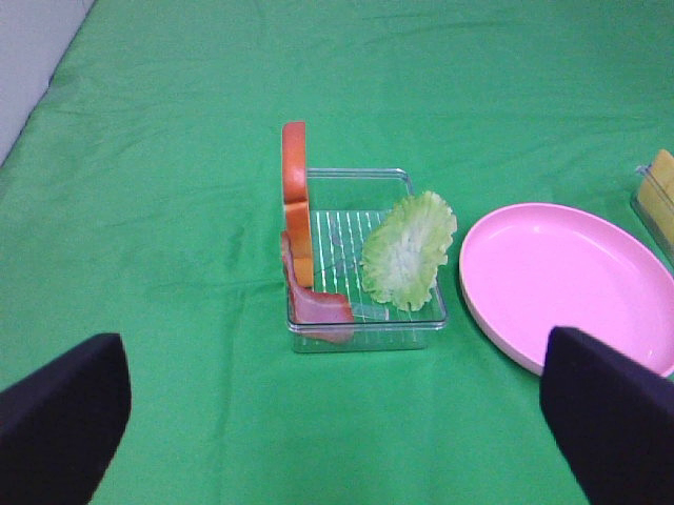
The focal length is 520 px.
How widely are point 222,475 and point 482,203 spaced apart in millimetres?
390

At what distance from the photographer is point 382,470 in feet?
1.276

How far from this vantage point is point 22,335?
0.434m

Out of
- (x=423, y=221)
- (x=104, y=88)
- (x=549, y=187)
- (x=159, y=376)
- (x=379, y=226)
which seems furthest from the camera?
(x=104, y=88)

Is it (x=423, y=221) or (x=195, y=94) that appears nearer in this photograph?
(x=423, y=221)

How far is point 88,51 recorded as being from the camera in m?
0.724

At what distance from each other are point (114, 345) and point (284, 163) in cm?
31.8

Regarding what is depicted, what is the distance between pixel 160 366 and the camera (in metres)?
0.427

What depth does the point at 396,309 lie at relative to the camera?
0.482m

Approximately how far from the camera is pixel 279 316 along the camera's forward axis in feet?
1.539

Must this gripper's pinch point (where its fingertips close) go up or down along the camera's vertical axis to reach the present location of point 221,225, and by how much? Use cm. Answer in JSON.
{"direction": "up", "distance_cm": 3.6}

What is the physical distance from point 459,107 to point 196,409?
52.2 centimetres

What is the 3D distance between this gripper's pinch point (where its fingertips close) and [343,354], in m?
0.338

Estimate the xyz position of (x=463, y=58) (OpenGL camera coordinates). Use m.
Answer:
(0.201, 0.267, -0.815)

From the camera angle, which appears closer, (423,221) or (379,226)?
(423,221)

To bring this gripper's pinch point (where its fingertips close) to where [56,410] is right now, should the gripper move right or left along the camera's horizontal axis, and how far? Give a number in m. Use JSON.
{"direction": "left", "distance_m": 0.048}

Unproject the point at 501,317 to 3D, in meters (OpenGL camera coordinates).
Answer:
(0.154, -0.081, -0.481)

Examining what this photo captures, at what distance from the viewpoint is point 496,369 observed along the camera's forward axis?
1.488 feet

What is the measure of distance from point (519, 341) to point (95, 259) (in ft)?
1.302

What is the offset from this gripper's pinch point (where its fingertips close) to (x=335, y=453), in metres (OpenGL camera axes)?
(0.000, -0.138, -0.273)

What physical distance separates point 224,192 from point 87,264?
0.508 ft

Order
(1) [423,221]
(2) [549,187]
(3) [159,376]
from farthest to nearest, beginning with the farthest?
1. (2) [549,187]
2. (1) [423,221]
3. (3) [159,376]

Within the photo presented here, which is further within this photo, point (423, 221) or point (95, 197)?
point (95, 197)

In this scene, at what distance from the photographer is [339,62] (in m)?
0.772

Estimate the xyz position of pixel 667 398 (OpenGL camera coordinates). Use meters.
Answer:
(0.054, -0.028, -0.086)

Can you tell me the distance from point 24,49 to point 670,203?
0.740m

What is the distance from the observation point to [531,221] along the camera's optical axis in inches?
21.90
